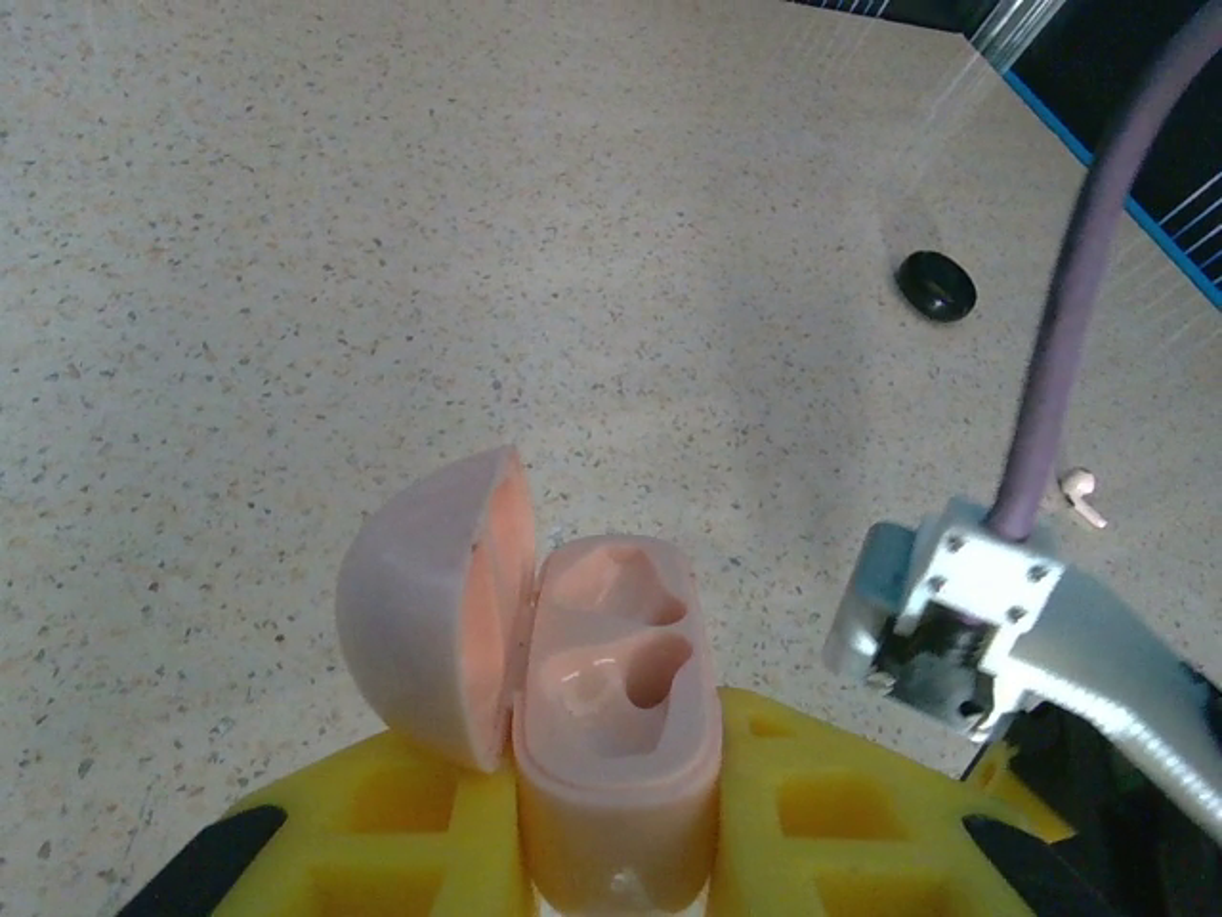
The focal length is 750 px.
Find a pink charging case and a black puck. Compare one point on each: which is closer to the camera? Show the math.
Pink charging case: at (587, 654), depth ~ 7.7 cm
Black puck: at (936, 285), depth ~ 43.0 cm
Depths: 7.7 < 43.0
Answer: pink charging case
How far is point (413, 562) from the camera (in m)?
0.065
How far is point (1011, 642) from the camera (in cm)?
13.9
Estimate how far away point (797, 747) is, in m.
0.071
